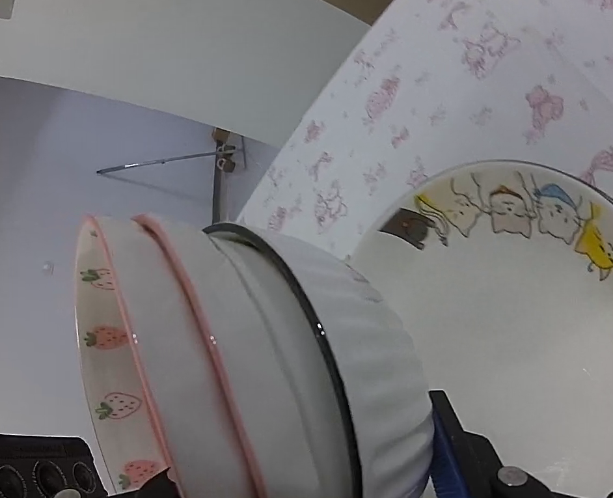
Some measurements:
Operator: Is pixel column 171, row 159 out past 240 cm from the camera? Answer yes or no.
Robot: Yes.
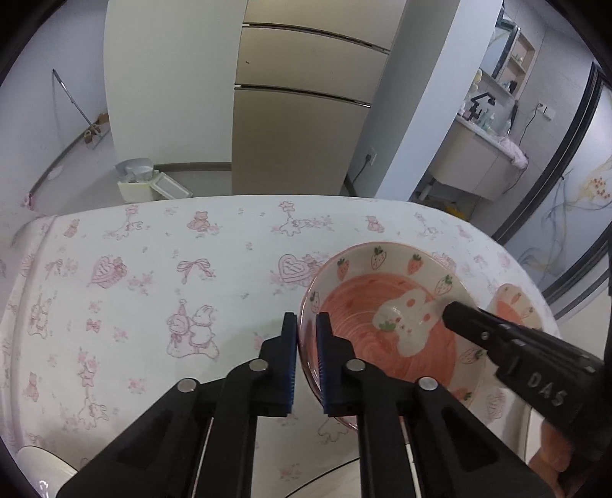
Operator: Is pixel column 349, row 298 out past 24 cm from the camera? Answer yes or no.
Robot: No.
